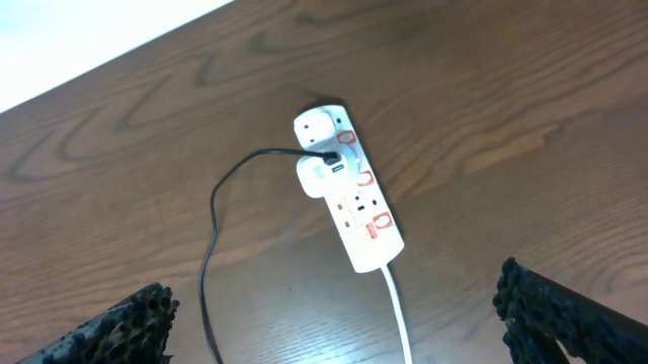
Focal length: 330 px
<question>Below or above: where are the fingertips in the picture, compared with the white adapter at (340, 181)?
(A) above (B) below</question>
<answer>(B)</answer>
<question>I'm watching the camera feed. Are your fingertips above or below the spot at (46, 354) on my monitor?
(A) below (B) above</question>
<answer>(B)</answer>
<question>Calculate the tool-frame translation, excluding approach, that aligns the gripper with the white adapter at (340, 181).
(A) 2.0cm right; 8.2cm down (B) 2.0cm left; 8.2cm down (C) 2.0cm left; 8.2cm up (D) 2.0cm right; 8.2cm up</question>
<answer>(A)</answer>
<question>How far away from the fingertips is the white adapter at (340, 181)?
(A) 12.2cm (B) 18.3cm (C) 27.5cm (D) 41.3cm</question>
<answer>(C)</answer>
